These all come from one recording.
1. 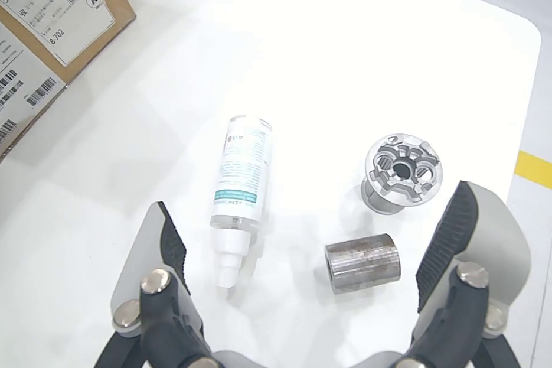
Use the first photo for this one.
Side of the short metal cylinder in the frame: right.
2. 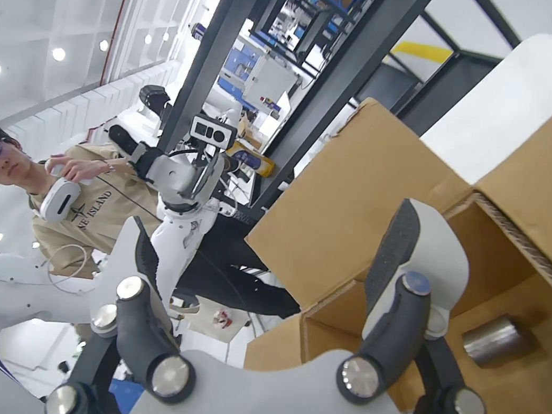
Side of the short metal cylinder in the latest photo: right.
